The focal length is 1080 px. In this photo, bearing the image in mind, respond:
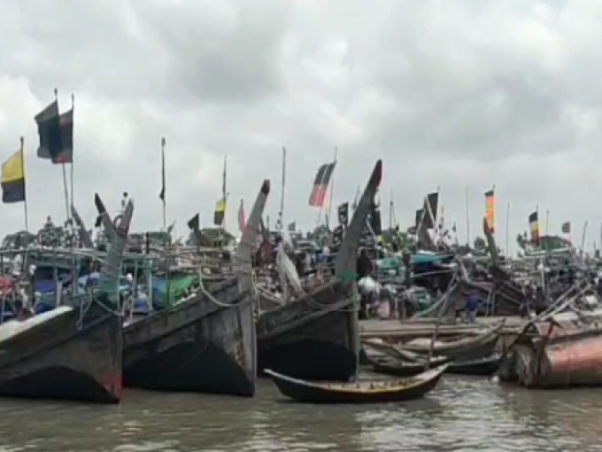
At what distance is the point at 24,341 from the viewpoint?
19826 millimetres

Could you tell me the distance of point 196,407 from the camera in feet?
64.7

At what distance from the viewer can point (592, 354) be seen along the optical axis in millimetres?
22613

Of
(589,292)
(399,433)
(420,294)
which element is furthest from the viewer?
(420,294)

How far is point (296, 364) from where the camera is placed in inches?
954

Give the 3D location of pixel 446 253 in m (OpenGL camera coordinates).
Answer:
(5.74, -1.06, -42.67)

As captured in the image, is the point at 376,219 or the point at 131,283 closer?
the point at 131,283

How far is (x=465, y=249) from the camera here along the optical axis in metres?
47.0

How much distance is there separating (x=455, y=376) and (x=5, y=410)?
11.2 m

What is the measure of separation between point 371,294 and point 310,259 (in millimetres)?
2680

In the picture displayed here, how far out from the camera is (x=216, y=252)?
77.7 feet

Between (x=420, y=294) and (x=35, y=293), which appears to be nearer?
(x=35, y=293)

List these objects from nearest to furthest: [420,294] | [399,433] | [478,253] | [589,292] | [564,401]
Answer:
[399,433]
[564,401]
[589,292]
[420,294]
[478,253]

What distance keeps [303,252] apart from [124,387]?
16.8m

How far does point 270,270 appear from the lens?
2991 centimetres

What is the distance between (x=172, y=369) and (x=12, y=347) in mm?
3186

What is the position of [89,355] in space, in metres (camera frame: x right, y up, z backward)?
(-3.80, -2.33, -19.39)

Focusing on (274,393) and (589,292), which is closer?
(274,393)

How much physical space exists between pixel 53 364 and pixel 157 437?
396 cm

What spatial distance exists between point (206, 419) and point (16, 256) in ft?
32.5

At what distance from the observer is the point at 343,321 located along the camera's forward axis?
23608 millimetres

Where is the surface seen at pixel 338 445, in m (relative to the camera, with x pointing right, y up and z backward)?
(0.55, -3.21, -15.85)

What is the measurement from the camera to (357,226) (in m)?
22.4
